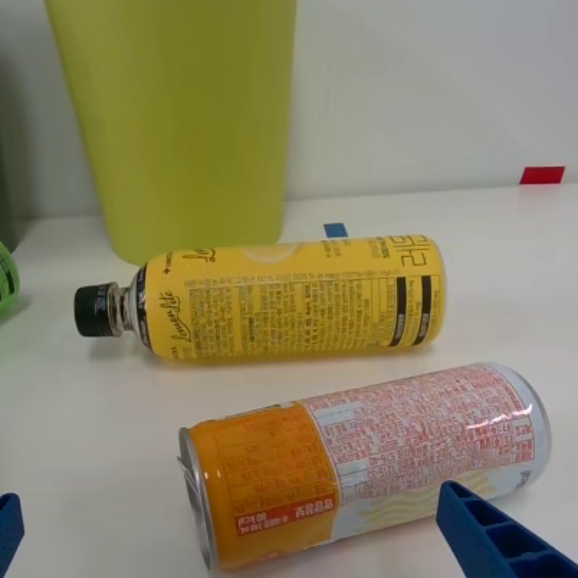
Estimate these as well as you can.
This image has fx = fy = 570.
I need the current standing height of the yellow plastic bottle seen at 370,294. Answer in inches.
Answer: Approximately 2.5 inches
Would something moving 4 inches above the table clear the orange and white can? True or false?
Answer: True
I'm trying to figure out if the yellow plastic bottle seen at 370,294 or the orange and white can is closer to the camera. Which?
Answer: The orange and white can
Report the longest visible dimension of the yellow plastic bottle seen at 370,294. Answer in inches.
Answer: Approximately 8.1 inches
